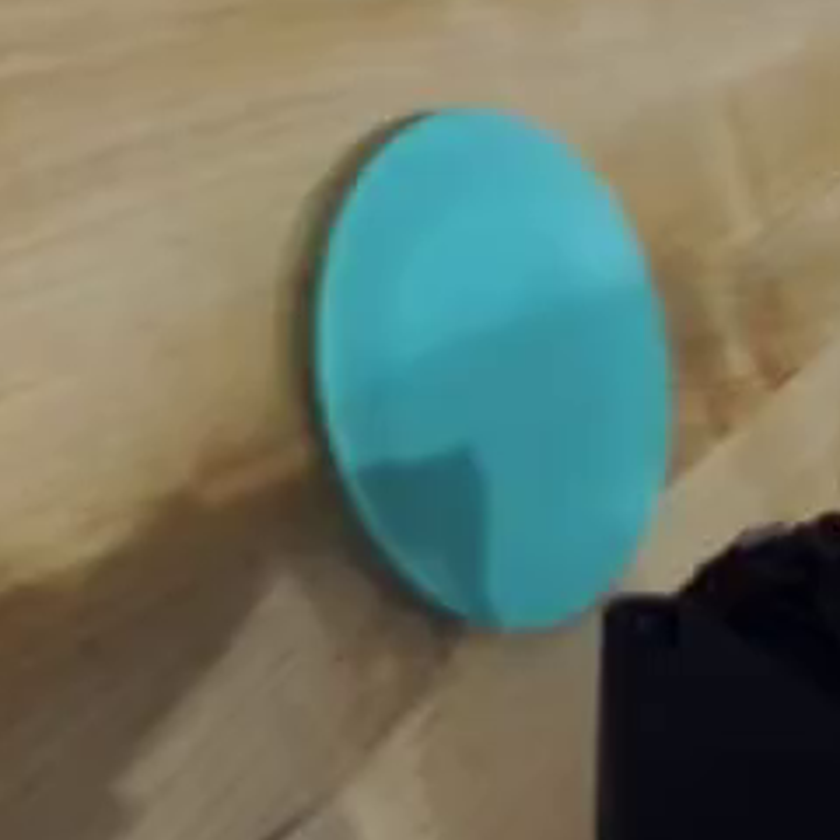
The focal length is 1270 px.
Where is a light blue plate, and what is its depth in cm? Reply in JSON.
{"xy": [491, 330], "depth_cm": 28.1}
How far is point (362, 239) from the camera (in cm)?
24.9
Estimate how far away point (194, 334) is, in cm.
22.5
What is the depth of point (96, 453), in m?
0.208
